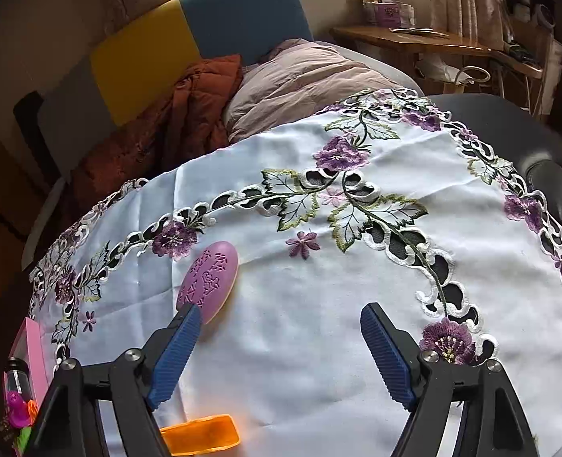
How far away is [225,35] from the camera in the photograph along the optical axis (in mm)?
593

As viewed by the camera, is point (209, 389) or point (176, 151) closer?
point (209, 389)

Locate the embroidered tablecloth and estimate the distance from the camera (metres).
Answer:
(322, 338), 0.163 metres

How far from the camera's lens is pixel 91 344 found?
192mm

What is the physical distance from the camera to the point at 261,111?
1.426ft

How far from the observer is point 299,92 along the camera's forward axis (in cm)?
41.3

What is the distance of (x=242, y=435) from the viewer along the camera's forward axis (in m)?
0.13

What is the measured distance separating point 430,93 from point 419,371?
3.115ft

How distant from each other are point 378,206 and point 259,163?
0.15 metres

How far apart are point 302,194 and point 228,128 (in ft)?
1.11

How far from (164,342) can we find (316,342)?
11.6 centimetres

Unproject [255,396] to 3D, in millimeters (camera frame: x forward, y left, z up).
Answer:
(146, 18, -120)

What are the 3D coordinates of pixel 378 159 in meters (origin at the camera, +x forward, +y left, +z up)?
(0.253, -0.109, 0.078)

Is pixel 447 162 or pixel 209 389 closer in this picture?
pixel 209 389

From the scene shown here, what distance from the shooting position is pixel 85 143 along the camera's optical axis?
2.226 ft

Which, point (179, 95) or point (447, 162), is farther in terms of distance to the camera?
point (179, 95)

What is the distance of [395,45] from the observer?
52.4cm

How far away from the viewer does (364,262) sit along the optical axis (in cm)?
19.1
